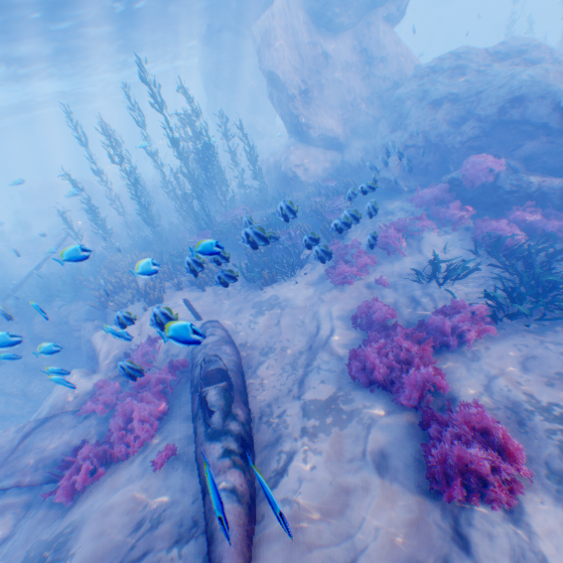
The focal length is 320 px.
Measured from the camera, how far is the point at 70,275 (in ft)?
60.6

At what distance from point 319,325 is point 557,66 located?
51.6 feet

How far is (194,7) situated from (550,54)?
69.7 feet

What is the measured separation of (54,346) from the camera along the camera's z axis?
257 inches

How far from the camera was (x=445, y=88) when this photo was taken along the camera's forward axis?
1398 centimetres

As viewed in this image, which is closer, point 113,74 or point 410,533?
point 410,533

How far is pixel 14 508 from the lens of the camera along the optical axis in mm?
7519

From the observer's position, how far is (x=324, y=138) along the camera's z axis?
58.6 ft

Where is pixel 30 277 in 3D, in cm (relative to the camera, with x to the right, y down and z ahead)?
(-1379, -25, 1808)

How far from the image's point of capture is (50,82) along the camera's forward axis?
1134 inches

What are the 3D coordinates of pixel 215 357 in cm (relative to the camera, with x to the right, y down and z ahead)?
(-163, 191, 813)

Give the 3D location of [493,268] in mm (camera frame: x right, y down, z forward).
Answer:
(6208, -383, 9013)

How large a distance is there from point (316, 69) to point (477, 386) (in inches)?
730

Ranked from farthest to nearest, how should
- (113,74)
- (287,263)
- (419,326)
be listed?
1. (113,74)
2. (287,263)
3. (419,326)

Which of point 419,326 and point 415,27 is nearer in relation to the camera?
point 419,326

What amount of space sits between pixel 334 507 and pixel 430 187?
11842 millimetres

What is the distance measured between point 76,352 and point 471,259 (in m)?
17.5

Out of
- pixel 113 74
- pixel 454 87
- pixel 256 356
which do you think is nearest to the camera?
pixel 256 356

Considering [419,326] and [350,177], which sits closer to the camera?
[419,326]

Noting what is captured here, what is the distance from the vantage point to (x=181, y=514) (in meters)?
5.07

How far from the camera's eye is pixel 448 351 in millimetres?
6904

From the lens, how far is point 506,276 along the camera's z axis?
8.63 metres

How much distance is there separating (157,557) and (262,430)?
2.37m
